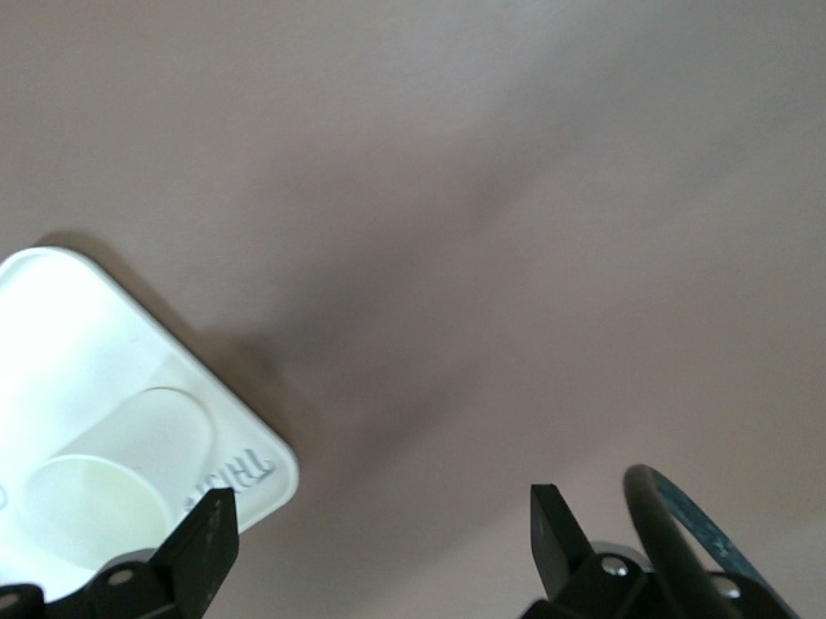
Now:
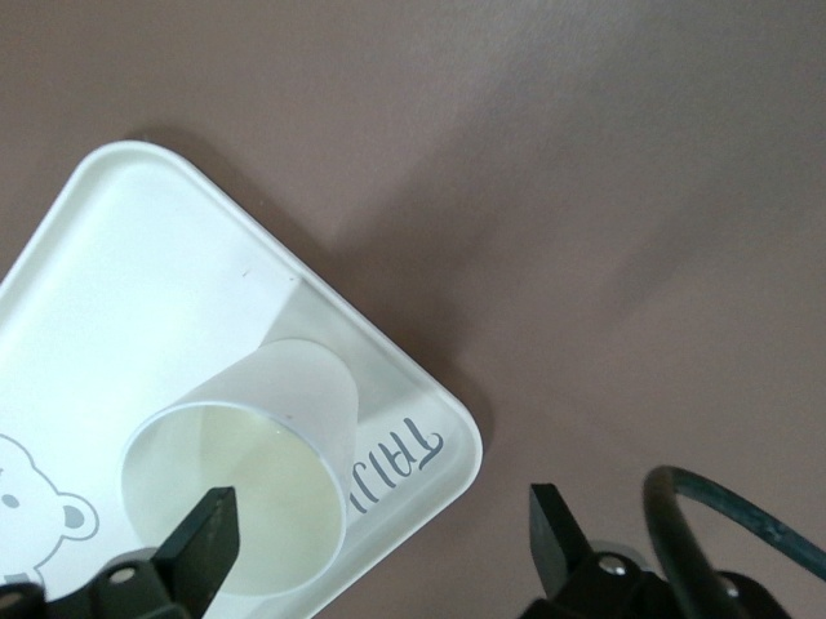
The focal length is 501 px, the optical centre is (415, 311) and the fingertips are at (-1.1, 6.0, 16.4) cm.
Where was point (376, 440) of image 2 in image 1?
[224, 460]
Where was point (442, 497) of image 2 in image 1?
[266, 506]
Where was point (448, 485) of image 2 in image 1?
[274, 496]
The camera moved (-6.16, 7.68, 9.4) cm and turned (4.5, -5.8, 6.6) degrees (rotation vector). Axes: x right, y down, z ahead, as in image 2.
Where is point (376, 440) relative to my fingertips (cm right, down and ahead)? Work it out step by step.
In image 1: (224, 460)
Lens distortion: small
Without the rotation = (224, 460) rotated by (-4.5, 5.8, -6.6) degrees = (296, 517)
Disparity in x = 296 - 376 = -80 px
Pixels from centre = 296 - 415 = -119 px
Depth = (focal length × move right - pixels from centre × move ahead) / disparity = (501 × (-6.16) - (-119) × 9.4) / (-80) = (-3086.16 - (-1118.6)) / (-80) = -1967.56 / (-80) = 24.6 cm
Right of the camera = (x - centre x) × depth / focal length = (376 - 415) × 24.6 / 501 = -1.9 cm
Down from the camera = (y - centre y) × depth / focal length = (440 - 311) × 24.6 / 501 = 6.3 cm
Offset = (right, down, depth) - fingertips = (-1.9, 6.3, 24.6) - (-1.1, 6.0, 16.4) = (-0.8, 0.3, 8.2) cm
Would the fingertips close on that exact spot? no
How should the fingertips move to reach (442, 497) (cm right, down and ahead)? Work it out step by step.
In image 1: (266, 506)
Lens distortion: small
Without the rotation = (266, 506) rotated by (-4.5, 5.8, -6.6) degrees = (341, 561)
Disparity in x = 341 - 442 = -101 px
Pixels from centre = 341 - 415 = -74 px
Depth = (focal length × move right - pixels from centre × move ahead) / disparity = (501 × (-6.16) - (-74) × 9.4) / (-101) = (-3086.16 - (-695.6)) / (-101) = -2390.56 / (-101) = 23.7 cm
Right of the camera = (x - centre x) × depth / focal length = (442 - 415) × 23.7 / 501 = 1.3 cm
Down from the camera = (y - centre y) × depth / focal length = (497 - 311) × 23.7 / 501 = 8.8 cm
Offset = (right, down, depth) - fingertips = (1.3, 8.8, 23.7) - (-1.1, 6.0, 16.4) = (2.4, 2.8, 7.3) cm
Would the fingertips close on that exact spot? no
